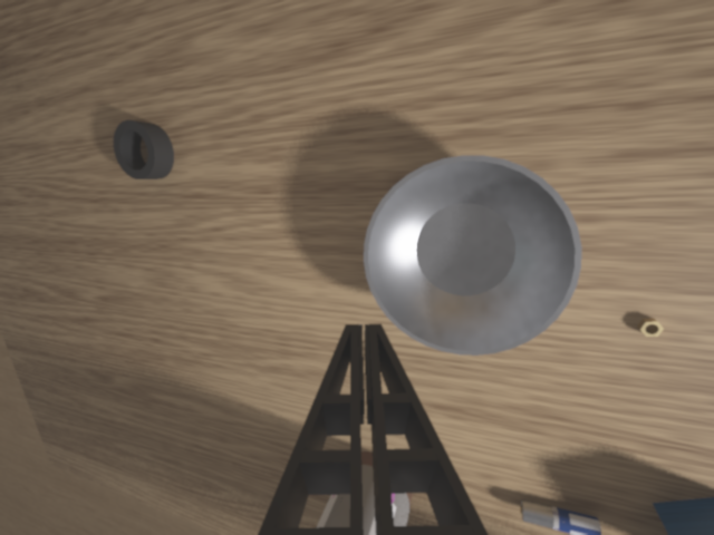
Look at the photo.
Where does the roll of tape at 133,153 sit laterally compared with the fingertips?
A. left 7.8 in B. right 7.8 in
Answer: A
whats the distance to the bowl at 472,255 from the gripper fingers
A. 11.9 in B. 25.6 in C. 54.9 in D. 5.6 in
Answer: D
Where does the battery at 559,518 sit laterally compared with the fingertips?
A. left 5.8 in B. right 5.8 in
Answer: B
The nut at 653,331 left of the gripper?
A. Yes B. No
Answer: B
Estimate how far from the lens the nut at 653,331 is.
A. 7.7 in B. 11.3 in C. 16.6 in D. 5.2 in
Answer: A
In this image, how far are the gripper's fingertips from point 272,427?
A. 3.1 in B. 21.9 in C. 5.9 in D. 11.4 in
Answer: D
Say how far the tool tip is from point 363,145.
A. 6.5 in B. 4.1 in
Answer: A
